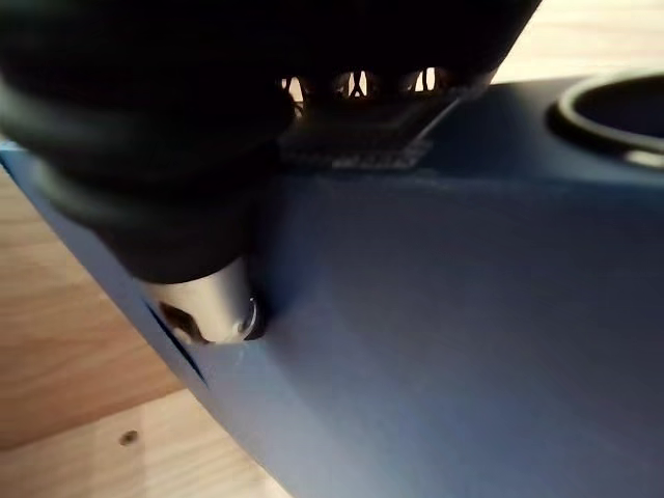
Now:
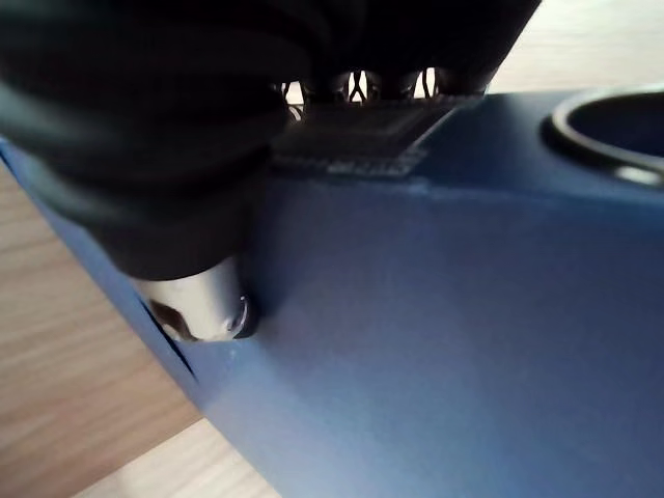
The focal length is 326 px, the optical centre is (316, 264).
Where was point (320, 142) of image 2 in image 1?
on the gripper
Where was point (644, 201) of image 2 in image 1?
on the gripper
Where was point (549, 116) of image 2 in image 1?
on the gripper
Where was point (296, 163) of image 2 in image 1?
on the gripper
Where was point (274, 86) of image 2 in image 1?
on the gripper
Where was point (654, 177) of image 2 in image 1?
on the gripper
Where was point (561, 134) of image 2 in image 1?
on the gripper
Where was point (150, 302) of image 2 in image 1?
on the gripper
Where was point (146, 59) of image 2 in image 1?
on the gripper
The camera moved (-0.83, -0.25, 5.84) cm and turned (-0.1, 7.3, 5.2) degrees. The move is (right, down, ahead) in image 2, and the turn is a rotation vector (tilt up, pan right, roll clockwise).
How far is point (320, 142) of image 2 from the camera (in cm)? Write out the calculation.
Match in image 1: it moves with the camera, so can't triangulate
Depth ≈ 7.1 cm
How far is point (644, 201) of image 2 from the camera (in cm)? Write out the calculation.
Match in image 1: it moves with the camera, so can't triangulate
Depth ≈ 3.5 cm
